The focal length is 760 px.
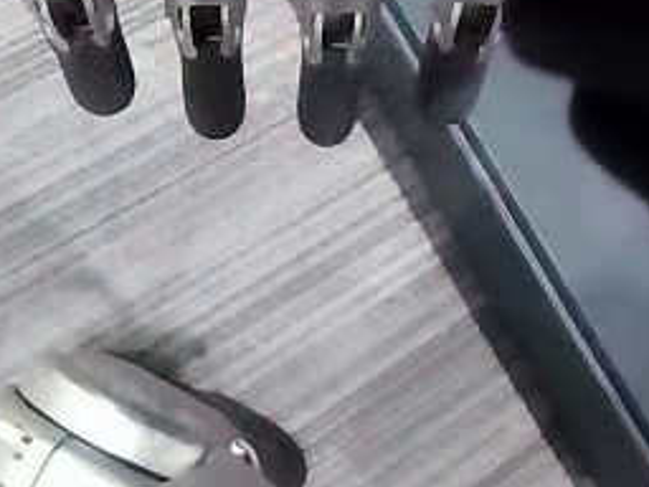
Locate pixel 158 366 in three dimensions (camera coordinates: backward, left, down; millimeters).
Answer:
(-572, 125, 93)

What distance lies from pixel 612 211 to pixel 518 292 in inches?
3.32

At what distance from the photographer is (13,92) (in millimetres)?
582

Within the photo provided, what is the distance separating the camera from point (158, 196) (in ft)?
1.953

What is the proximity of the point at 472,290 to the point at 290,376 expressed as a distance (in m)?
0.170

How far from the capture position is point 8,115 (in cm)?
57.8

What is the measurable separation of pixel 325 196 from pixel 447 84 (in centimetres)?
46.8

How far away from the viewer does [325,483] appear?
1.920 feet

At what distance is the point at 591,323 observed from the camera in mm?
503

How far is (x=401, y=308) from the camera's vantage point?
2.059ft

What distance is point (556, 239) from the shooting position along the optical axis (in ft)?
1.679

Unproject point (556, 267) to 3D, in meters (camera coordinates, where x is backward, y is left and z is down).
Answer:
(-0.507, -0.151, 0.016)

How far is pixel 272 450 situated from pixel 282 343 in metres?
0.084

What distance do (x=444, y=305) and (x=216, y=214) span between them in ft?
0.660

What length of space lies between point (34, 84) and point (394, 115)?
0.279 m

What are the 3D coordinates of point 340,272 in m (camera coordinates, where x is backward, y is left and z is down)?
(-0.620, -0.013, 0.024)

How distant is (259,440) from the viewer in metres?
0.561

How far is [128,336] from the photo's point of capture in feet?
1.870
